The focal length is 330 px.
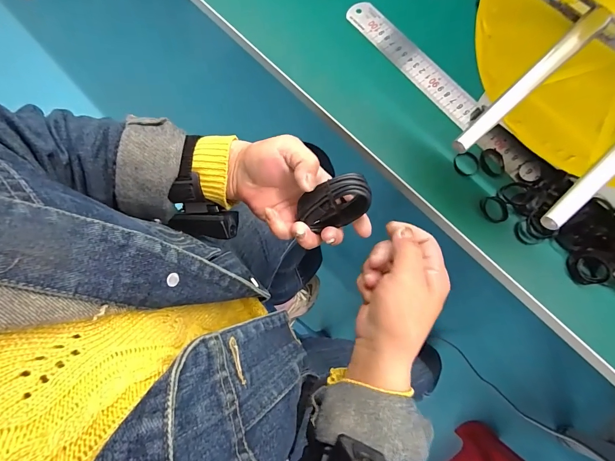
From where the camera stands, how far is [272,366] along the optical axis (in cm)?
24.5

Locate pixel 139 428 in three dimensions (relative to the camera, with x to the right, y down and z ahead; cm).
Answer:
(-6.5, 7.6, 12.7)

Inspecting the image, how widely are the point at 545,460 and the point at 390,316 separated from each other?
1.043 meters

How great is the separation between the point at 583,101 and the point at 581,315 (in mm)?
228

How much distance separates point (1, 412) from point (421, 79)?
16.64 inches

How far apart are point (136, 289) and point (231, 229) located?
0.178 m

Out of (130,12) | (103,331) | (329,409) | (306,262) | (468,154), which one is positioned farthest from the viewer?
(130,12)

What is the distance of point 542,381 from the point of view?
87.4cm

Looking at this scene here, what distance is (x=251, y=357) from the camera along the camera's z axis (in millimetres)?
221

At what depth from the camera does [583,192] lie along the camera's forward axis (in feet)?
0.506

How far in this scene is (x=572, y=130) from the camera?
0.238 meters

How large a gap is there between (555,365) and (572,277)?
0.721 metres

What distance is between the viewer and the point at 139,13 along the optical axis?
5.593 feet

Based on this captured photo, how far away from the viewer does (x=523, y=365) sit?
0.893 metres

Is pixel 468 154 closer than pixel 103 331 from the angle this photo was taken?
No

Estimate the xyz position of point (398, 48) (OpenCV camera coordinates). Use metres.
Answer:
(0.106, -0.212, 0.383)

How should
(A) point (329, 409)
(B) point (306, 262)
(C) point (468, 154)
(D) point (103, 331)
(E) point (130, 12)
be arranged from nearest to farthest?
(D) point (103, 331)
(A) point (329, 409)
(C) point (468, 154)
(B) point (306, 262)
(E) point (130, 12)

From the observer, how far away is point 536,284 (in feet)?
1.072

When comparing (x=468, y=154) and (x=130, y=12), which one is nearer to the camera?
(x=468, y=154)

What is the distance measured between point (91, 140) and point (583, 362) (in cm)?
107.8

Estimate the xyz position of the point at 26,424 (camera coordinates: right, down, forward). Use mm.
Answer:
(-109, 75, 127)

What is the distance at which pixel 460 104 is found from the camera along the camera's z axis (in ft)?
1.184

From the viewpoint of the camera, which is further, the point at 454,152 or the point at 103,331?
the point at 454,152
